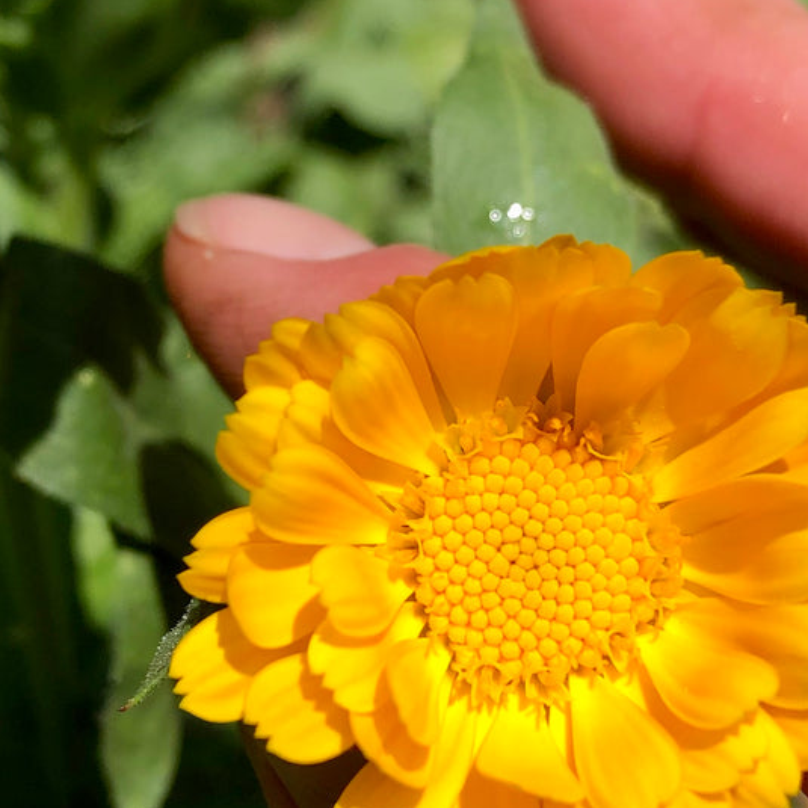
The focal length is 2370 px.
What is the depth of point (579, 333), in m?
0.135
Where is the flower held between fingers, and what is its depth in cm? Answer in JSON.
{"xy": [552, 564], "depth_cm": 13.8}
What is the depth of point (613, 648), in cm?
13.7
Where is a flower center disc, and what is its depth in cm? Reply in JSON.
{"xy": [533, 558], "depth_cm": 13.9}
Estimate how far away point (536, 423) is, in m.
0.141
